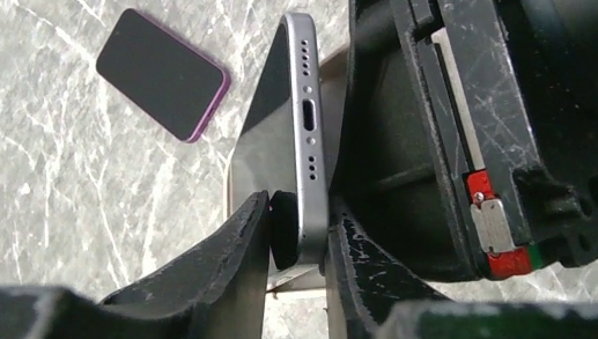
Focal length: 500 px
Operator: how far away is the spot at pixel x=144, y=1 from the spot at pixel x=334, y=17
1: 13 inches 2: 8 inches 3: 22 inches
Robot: 2
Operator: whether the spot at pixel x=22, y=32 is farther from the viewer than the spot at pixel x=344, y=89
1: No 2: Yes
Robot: 2
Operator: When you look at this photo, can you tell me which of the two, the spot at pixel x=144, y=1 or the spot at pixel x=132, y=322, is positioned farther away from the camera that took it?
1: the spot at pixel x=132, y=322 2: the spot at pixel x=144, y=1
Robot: 2
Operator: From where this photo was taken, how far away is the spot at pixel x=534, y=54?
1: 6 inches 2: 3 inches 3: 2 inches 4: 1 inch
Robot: 2
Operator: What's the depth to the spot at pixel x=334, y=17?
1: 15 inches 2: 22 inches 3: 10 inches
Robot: 1
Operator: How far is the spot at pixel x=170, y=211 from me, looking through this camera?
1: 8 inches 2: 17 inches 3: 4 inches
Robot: 2
